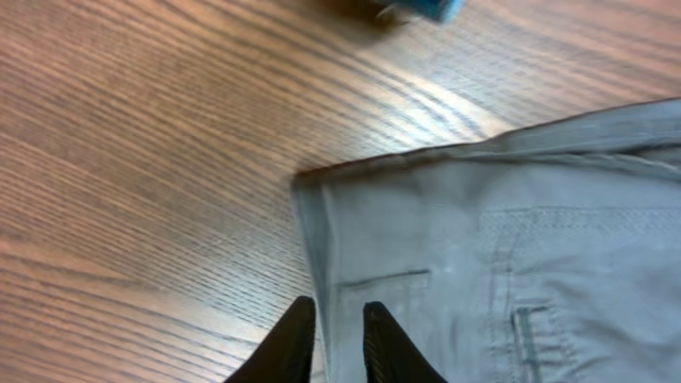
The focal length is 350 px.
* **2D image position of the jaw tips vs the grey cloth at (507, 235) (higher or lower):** Lower.
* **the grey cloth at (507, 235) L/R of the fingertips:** Right.
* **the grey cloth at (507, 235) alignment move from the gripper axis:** 9 centimetres right, 3 centimetres down.
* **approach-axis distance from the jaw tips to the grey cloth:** 9 centimetres.
